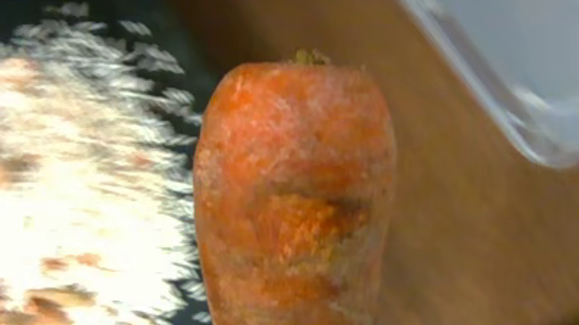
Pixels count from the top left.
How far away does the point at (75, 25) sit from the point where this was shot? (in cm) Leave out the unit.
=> 22.2
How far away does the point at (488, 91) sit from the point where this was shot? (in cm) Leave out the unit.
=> 25.4
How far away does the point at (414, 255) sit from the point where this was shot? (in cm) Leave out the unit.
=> 24.7
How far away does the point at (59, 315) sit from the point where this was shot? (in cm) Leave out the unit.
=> 21.1
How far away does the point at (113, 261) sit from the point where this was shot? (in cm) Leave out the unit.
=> 21.6
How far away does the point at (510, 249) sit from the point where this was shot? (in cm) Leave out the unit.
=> 25.6
